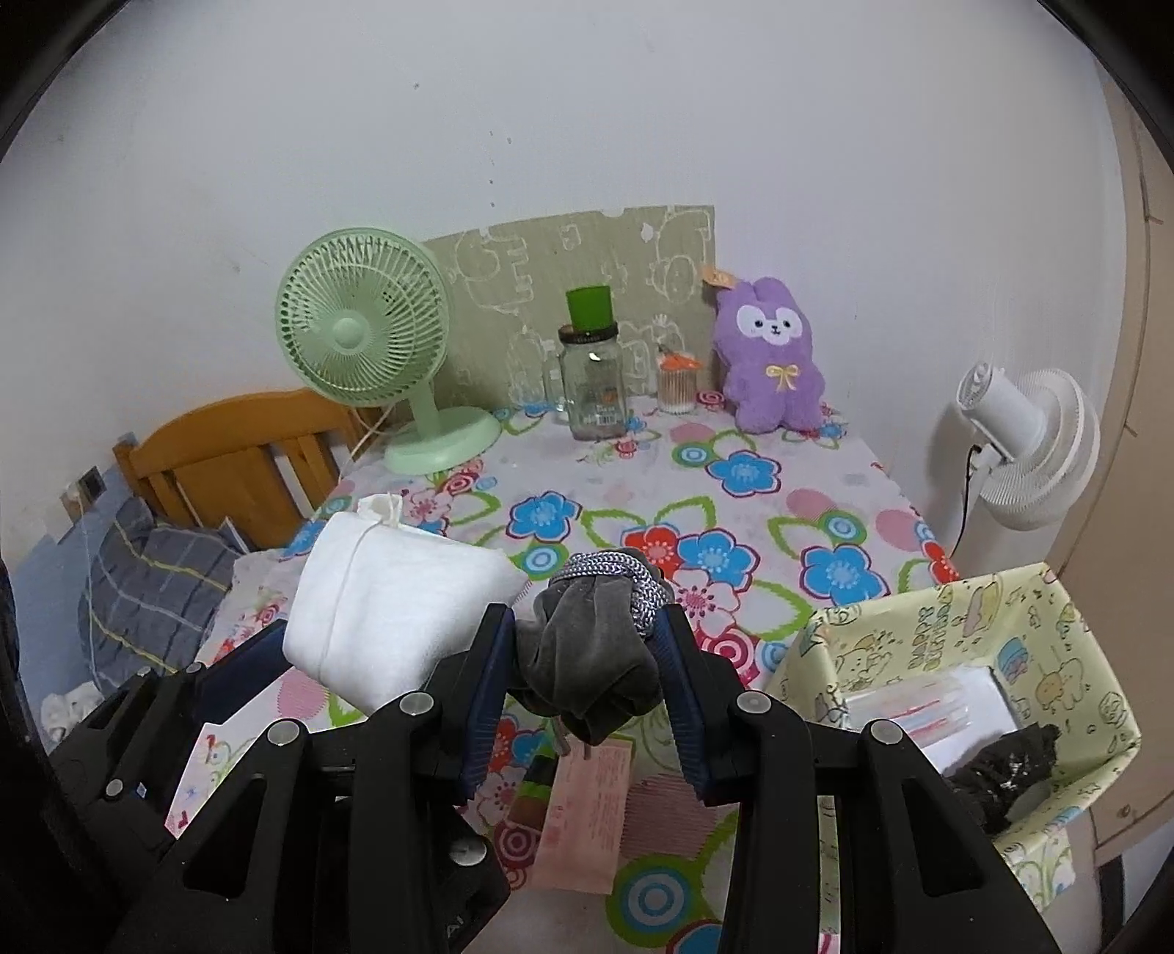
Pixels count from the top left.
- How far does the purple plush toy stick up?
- 15.6cm
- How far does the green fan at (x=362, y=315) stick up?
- 30.4cm
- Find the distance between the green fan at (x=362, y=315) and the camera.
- 40.2cm
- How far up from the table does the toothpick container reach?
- 8.0cm
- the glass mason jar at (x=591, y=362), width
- 7.2cm
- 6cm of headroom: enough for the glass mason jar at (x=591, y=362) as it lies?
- no
